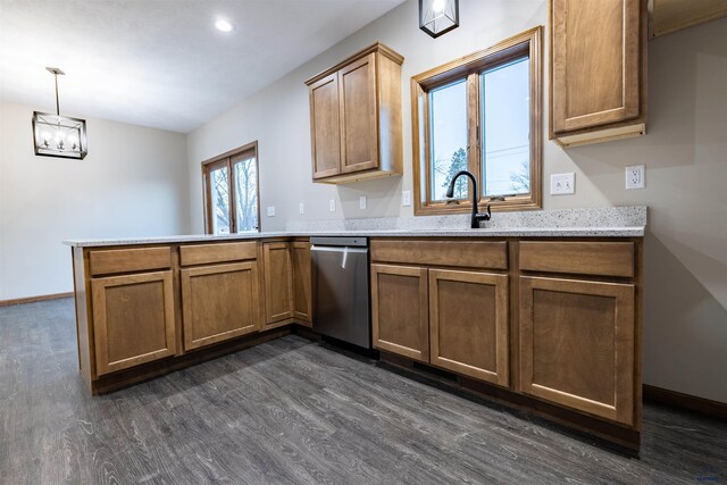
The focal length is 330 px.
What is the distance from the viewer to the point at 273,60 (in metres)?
3.37

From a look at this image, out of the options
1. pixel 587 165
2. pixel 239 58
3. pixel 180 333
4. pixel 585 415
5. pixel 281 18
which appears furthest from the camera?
pixel 239 58

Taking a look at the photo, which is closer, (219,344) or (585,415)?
(585,415)

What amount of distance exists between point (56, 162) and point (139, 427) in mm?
4841

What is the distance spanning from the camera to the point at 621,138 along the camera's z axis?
1688mm

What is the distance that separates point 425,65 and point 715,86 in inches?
62.7

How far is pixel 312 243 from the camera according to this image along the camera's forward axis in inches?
104

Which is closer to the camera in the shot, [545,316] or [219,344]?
[545,316]

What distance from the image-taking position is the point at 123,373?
203 cm

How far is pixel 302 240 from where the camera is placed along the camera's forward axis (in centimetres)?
281

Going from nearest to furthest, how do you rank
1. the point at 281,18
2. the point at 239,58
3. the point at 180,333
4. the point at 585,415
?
the point at 585,415
the point at 180,333
the point at 281,18
the point at 239,58

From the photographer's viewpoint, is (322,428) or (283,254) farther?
(283,254)

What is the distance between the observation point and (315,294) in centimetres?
264

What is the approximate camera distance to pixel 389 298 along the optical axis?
2.11 metres

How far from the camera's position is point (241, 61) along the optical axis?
336 cm

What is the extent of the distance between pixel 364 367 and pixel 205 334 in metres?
1.15

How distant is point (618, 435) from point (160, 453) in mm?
1911

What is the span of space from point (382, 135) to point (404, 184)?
42 cm

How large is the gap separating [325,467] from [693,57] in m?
2.43

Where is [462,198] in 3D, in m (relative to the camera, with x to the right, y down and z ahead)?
(0.71, -0.32, 2.36)

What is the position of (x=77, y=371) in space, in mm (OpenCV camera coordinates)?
(-1942, 880, 2248)

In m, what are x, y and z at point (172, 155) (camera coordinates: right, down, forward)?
(-3.28, -1.50, 5.67)

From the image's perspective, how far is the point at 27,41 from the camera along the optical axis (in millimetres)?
2898
